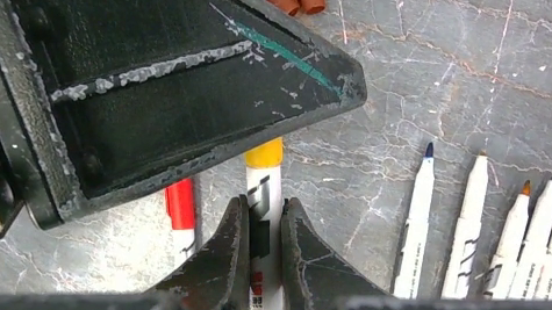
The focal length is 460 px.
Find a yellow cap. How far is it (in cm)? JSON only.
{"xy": [267, 155], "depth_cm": 13.1}
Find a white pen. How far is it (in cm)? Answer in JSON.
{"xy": [417, 223], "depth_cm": 20.1}
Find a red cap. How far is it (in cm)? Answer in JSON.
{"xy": [179, 194], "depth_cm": 21.2}
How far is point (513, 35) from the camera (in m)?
0.208
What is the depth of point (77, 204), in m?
0.085
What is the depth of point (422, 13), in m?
0.213
